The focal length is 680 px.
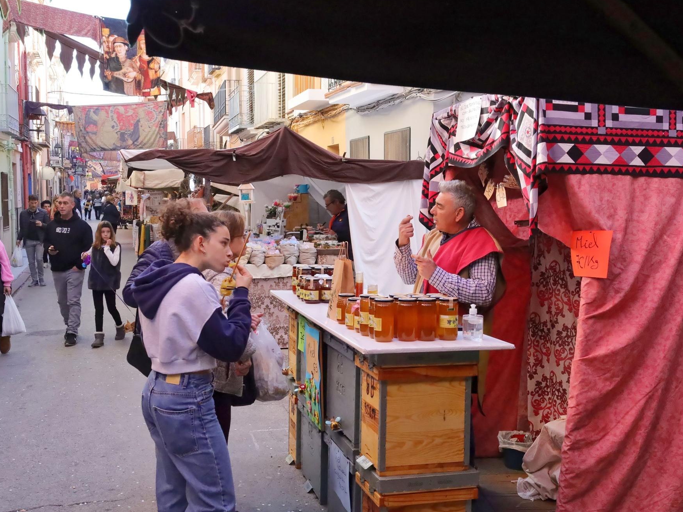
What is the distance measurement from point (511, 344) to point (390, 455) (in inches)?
31.8

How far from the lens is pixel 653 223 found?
366 centimetres

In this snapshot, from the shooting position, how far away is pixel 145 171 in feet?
48.7

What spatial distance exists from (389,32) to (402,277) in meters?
3.41

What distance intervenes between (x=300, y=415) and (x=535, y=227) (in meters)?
2.15

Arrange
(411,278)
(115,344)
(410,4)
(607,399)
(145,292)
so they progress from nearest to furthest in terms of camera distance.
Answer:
(410,4) → (145,292) → (607,399) → (411,278) → (115,344)

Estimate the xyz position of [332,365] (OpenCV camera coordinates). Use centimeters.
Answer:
(-5, 65, 406)

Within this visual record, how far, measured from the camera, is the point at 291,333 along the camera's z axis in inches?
198

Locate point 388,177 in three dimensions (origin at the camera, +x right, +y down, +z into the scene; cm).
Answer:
(68, -113, 978)

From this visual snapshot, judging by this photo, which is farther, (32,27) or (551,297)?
(32,27)

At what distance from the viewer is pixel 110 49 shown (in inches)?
446

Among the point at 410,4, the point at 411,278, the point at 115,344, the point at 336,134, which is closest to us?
the point at 410,4

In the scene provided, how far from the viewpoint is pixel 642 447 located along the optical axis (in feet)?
12.0

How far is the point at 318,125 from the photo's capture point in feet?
60.7

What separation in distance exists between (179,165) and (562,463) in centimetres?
643

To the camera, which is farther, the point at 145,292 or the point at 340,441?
the point at 340,441

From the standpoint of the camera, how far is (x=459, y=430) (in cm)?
334

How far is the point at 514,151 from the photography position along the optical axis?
12.5 feet

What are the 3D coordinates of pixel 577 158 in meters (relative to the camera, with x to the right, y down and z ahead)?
(1.24, -0.51, 3.57)

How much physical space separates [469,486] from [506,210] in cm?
249

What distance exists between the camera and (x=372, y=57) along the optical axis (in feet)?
5.48

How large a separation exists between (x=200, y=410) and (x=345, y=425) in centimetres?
106

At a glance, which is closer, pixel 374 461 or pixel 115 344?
pixel 374 461
